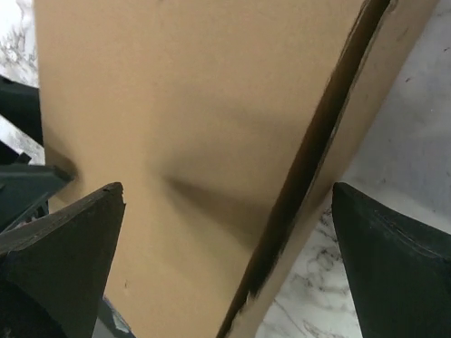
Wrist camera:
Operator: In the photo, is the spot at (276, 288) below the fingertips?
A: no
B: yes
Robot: B
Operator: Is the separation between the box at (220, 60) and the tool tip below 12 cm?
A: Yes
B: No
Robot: A
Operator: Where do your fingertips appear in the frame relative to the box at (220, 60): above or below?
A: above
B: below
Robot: B
